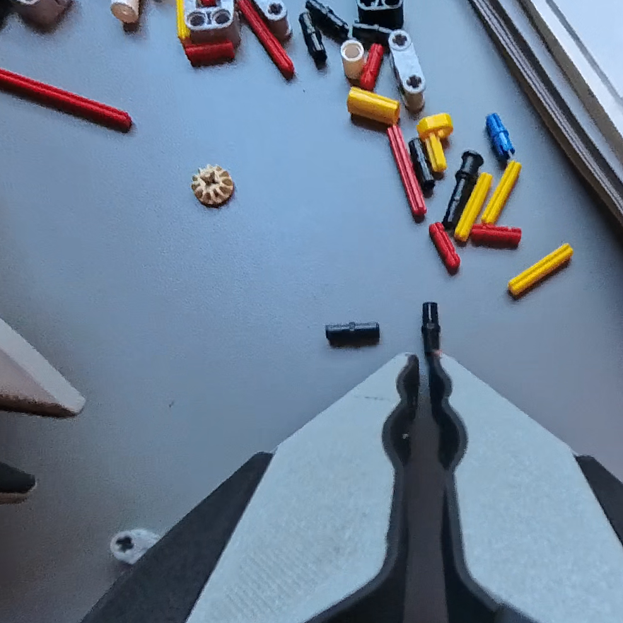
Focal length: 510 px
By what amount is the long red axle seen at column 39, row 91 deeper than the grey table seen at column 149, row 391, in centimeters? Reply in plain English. About 3.9 centimetres further away.
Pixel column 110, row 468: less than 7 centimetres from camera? No.
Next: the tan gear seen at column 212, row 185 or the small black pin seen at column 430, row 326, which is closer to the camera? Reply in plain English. The small black pin sits closer.
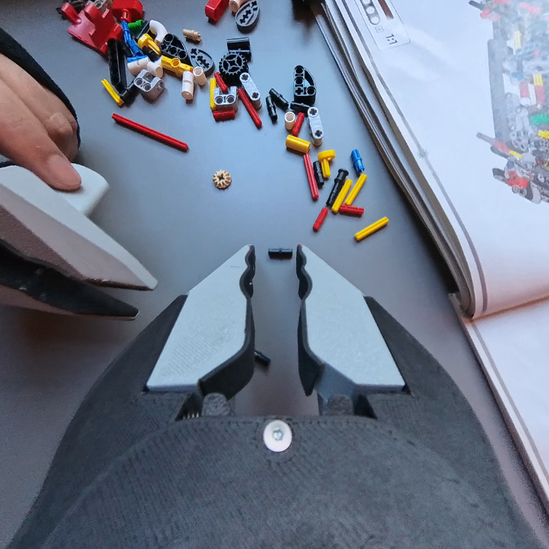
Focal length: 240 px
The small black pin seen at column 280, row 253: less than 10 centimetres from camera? No.
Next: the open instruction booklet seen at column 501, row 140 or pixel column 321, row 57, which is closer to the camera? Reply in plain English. The open instruction booklet seen at column 501, row 140 sits closer.
